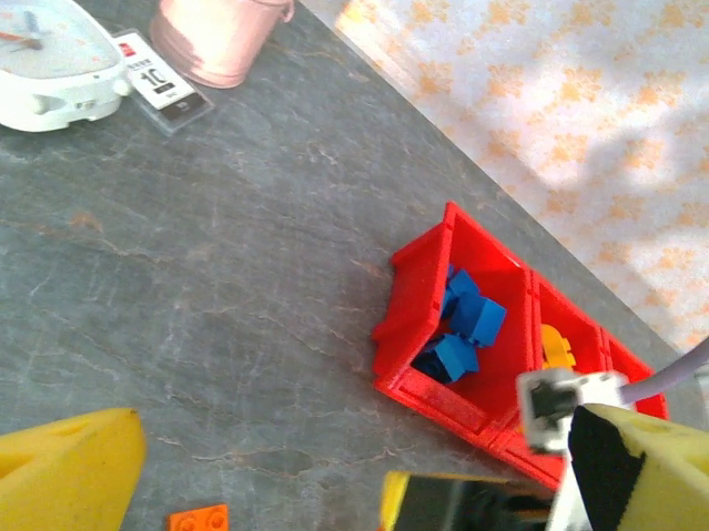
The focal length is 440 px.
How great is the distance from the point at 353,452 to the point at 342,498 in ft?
0.105

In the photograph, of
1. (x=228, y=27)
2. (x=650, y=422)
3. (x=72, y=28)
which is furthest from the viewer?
(x=228, y=27)

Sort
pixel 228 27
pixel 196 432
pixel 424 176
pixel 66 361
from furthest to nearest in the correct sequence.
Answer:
pixel 424 176 > pixel 228 27 > pixel 196 432 > pixel 66 361

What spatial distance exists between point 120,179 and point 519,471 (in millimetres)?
436

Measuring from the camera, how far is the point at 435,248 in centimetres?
38.3

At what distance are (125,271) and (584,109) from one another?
59.7 cm

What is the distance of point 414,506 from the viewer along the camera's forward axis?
0.224 meters

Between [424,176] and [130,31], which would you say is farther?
[424,176]

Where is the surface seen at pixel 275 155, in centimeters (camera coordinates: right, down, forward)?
(-7.4, -10.3, 40.8)

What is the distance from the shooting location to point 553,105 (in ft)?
1.966

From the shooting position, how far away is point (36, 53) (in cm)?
27.0

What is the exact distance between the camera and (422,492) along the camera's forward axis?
0.734 feet

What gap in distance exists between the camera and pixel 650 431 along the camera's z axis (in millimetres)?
75

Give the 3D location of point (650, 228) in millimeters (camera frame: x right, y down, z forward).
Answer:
(472, -58, 696)

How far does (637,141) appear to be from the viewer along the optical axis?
0.606 metres

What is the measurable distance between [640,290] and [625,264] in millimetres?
70

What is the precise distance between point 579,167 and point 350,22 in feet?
1.292

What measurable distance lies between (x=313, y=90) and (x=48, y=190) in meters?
0.302

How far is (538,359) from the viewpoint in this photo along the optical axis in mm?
380

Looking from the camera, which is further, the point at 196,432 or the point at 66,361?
the point at 196,432

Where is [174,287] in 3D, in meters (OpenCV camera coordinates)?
(-0.123, 0.015, 0.296)

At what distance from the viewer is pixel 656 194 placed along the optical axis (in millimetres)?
653

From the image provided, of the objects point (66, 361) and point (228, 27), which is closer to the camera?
point (66, 361)
